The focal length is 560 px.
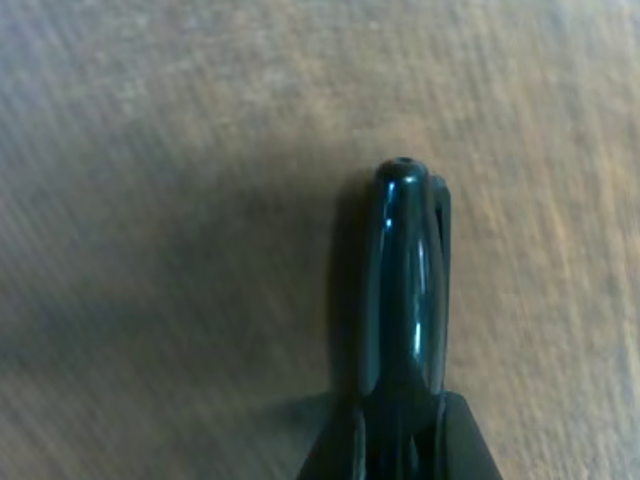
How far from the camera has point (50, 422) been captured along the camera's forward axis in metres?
0.11

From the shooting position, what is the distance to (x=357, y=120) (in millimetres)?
79

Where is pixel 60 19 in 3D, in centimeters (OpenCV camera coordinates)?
(-3.5, -3.0, 8.0)

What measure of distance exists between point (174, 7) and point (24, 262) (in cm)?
4.9

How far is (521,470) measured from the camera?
3.90 inches

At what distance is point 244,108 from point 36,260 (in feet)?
0.14

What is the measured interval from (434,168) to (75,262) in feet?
0.19

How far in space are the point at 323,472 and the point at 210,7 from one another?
6.1cm

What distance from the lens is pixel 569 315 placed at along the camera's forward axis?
85 millimetres

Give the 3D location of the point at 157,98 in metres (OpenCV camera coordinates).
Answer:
(-0.023, -0.020, 0.082)

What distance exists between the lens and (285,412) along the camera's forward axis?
10.1cm

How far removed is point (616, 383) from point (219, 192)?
73 millimetres

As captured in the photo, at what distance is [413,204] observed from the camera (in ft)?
0.26

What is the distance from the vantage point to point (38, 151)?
88 mm

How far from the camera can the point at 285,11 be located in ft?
0.24

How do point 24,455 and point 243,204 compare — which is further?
point 24,455

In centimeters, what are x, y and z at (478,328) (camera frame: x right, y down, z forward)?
(2.6, 1.5, 8.9)

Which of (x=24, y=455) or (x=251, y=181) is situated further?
(x=24, y=455)

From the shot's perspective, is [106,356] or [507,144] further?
[106,356]

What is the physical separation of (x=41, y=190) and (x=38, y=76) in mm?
17

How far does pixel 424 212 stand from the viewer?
78 millimetres
